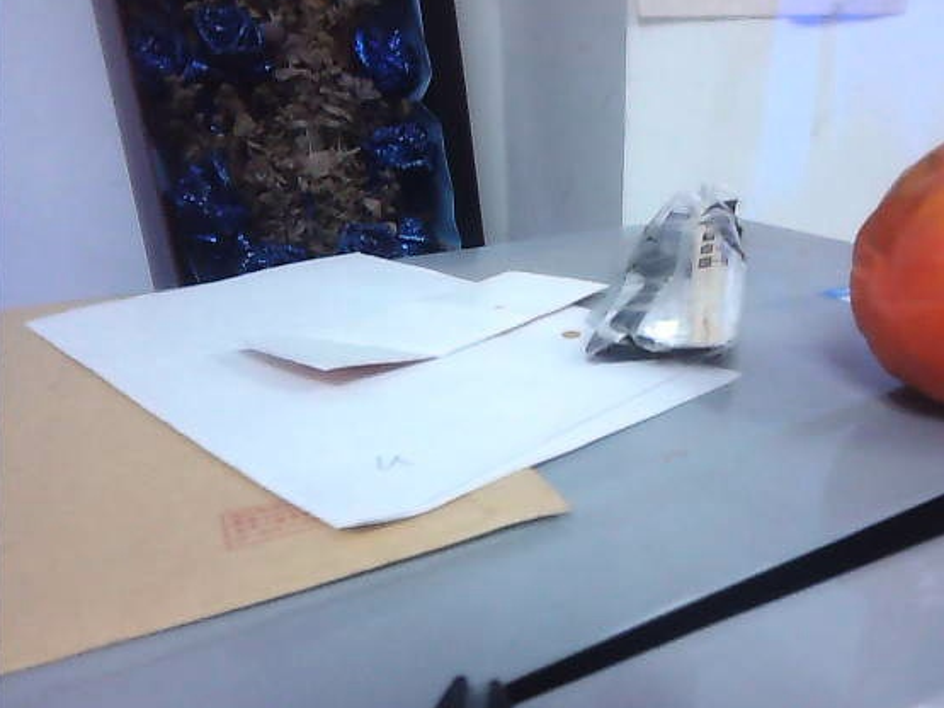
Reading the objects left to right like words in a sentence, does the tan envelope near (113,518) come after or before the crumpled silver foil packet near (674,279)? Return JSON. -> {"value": "before"}
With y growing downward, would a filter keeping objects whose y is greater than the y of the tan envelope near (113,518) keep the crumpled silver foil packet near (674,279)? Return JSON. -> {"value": "no"}
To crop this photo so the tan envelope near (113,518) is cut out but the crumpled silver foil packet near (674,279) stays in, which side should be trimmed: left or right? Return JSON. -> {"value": "left"}
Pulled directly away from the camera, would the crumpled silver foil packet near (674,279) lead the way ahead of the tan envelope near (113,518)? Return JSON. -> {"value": "yes"}
